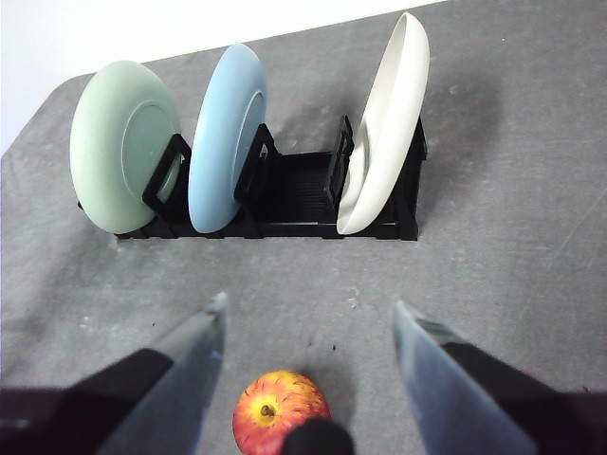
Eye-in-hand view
the green plate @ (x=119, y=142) from gripper fingertips = 37 centimeters
jaw tip to the apple distance = 21 centimeters
